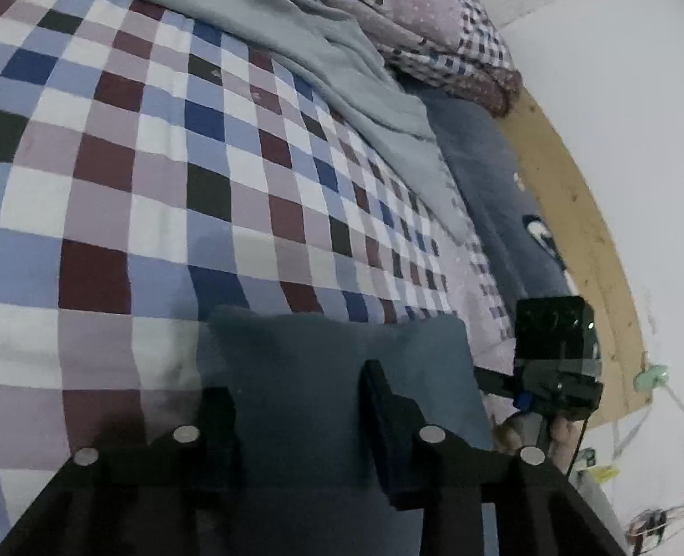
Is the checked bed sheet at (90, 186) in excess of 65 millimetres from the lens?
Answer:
Yes.
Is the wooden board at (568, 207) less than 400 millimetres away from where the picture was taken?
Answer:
No.
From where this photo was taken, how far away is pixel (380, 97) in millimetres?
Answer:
416 millimetres.
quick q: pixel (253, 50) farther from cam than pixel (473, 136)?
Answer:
No.
